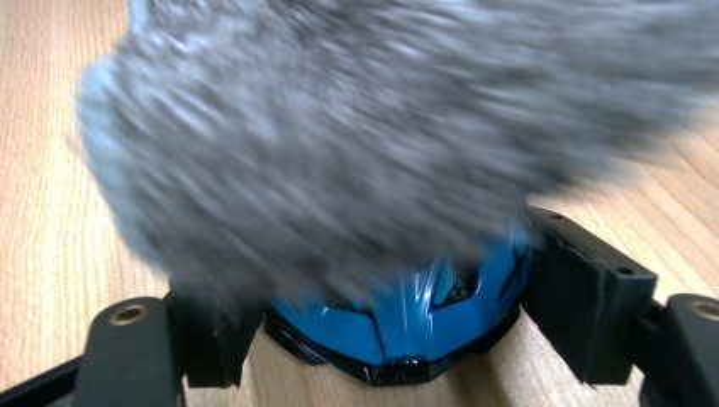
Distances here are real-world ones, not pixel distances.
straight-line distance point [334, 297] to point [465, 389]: 4.8 centimetres
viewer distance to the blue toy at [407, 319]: 7.3 centimetres
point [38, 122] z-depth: 13.1 centimetres
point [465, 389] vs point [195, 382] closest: Point [195, 382]
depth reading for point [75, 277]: 10.5 centimetres
